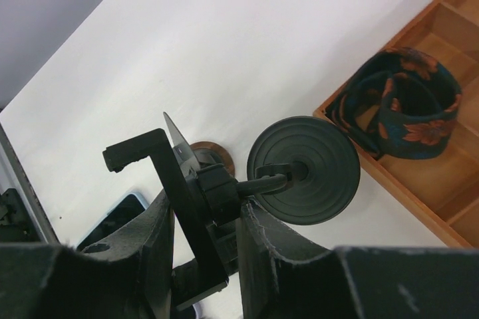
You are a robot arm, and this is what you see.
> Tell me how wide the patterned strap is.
Somewhere near 10.7 cm.
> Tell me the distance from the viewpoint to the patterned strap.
25.9 cm or so.
